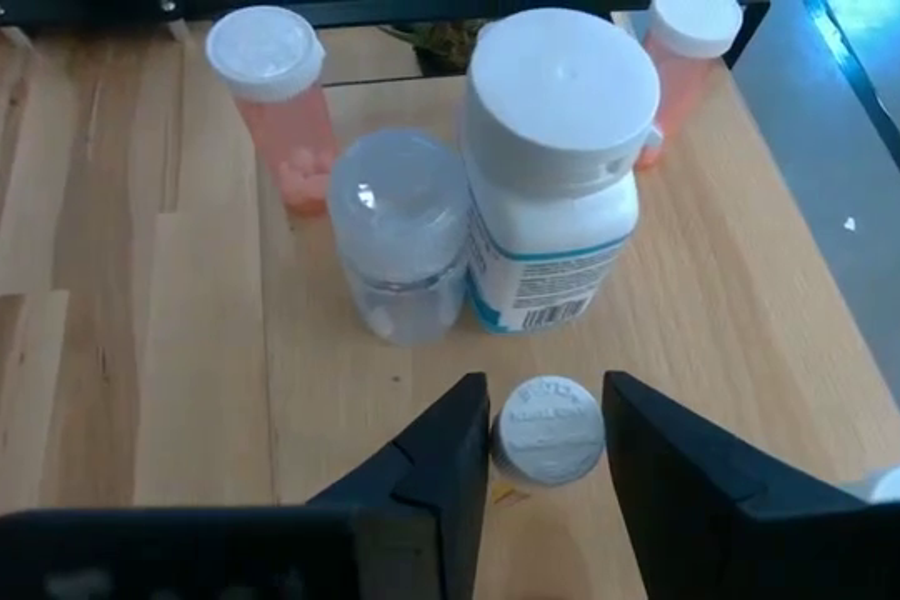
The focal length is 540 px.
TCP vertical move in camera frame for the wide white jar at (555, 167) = Up
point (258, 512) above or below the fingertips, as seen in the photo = Below
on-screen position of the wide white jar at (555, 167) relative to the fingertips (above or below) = Above
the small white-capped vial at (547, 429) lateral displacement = 3 millimeters left
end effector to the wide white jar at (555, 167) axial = 12 millimeters
